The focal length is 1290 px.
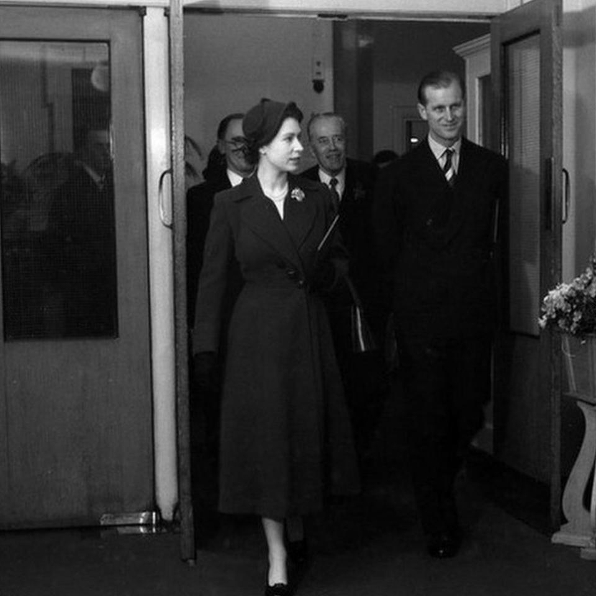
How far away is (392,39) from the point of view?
1335 centimetres

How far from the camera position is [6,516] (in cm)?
545

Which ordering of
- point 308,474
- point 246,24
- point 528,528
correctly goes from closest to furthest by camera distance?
point 308,474 → point 528,528 → point 246,24

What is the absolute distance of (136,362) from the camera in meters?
5.45

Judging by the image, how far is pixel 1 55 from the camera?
5316 mm

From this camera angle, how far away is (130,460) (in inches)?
216

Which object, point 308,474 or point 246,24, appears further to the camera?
point 246,24

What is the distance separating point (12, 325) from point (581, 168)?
8.47 feet

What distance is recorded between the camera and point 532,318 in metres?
5.61

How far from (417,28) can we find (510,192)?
7.88 meters

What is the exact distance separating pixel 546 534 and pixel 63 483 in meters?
2.02

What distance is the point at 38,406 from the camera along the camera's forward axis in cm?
540

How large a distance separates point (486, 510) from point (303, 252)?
1.84m

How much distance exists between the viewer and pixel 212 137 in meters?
9.45

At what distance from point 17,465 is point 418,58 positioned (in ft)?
29.7

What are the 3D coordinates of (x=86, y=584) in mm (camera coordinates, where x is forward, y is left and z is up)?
(4629, 760, -1030)

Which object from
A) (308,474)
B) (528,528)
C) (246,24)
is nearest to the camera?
(308,474)

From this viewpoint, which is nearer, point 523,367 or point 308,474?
point 308,474

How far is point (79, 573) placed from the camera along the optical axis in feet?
15.7

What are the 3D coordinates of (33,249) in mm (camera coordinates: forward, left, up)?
(5391, 1109, 204)

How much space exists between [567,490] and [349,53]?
615cm

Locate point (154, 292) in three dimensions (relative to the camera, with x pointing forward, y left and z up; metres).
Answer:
(5.46, 0.61, 0.03)

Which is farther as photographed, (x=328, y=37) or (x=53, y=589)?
(x=328, y=37)
